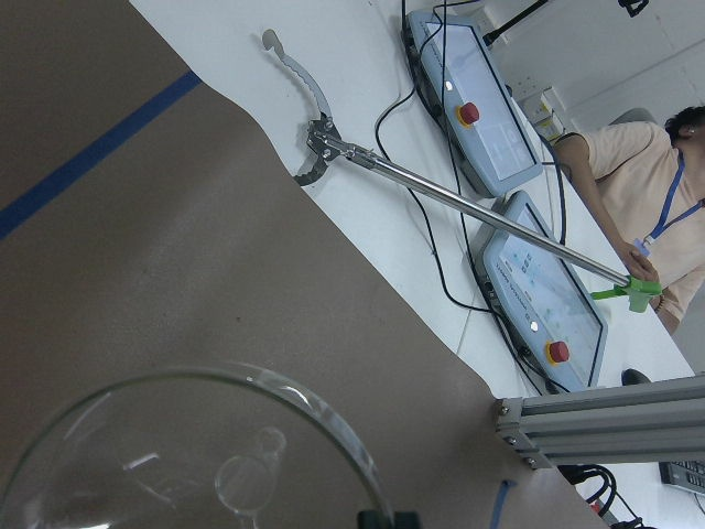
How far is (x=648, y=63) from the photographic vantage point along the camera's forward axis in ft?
6.452

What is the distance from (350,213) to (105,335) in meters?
0.351

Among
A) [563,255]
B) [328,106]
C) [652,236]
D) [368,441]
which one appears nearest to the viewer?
[368,441]

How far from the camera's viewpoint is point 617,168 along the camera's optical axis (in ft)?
4.398

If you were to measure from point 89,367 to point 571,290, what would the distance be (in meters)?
0.761

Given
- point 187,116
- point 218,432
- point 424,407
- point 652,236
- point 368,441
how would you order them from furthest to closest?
point 652,236 → point 424,407 → point 368,441 → point 187,116 → point 218,432

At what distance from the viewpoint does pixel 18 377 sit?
0.736 feet

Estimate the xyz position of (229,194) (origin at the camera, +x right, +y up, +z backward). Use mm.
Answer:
(-79, 47, -330)

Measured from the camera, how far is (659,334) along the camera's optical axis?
115.6 cm

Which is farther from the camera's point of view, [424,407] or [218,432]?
[424,407]

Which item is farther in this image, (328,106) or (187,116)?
(328,106)

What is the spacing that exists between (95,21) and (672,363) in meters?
1.289

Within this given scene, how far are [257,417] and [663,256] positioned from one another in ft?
4.628

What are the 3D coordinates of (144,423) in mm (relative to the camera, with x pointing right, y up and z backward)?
(-102, -77, -251)

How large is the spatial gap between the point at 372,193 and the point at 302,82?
0.149m

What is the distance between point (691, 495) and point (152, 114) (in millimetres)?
1182

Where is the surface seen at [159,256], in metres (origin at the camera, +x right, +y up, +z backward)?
(-0.108, 0.006, -0.285)

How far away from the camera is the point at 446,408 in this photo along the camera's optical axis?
41.3 cm

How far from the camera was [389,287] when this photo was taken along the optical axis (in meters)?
0.409

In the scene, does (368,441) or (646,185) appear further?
(646,185)

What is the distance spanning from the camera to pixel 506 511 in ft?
1.398

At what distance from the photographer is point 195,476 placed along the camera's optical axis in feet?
0.845

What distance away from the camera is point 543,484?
474 millimetres
